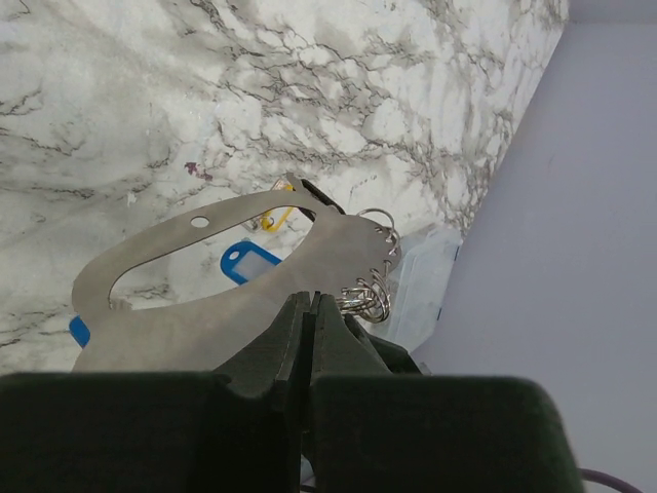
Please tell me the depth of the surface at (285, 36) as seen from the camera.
About 29.9 centimetres.
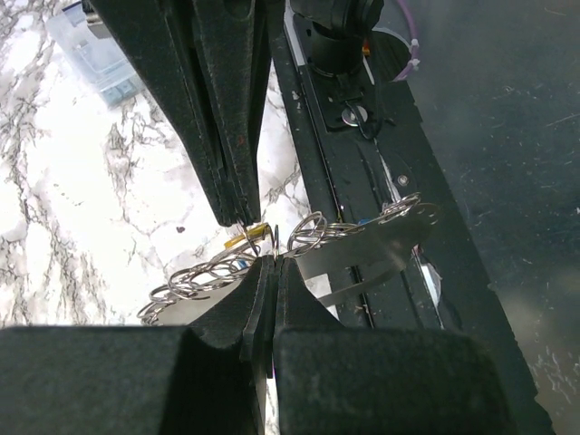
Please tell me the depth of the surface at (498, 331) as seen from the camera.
About 33.0 centimetres.
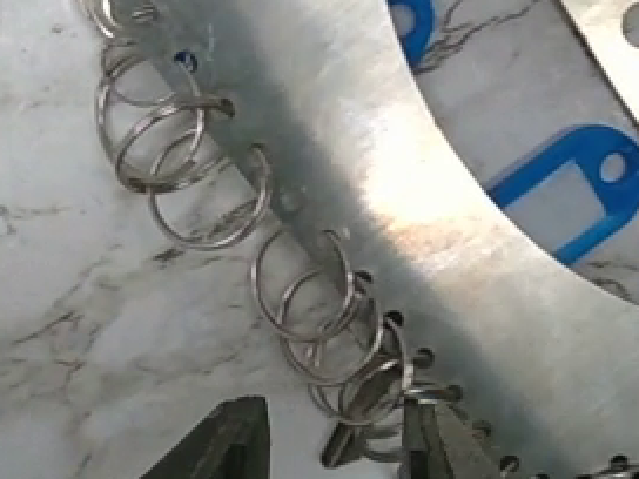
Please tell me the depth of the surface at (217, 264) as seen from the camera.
About 18.1 centimetres.
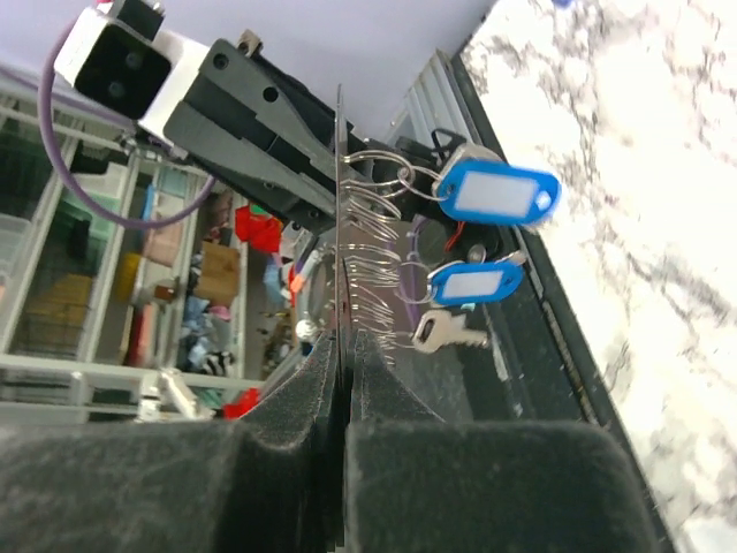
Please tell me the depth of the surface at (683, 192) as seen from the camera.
About 34.5 centimetres.
